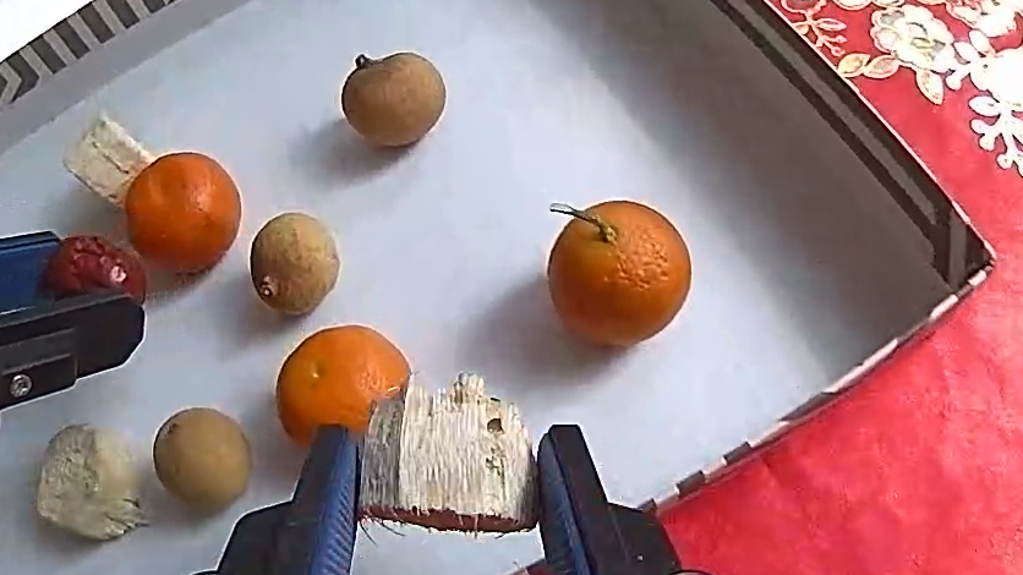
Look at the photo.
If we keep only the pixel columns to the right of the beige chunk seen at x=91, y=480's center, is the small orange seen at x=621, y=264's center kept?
Yes.

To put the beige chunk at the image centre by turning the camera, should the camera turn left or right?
Left.

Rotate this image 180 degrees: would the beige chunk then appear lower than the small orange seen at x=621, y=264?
No.

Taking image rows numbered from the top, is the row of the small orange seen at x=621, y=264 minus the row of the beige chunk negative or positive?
Negative.

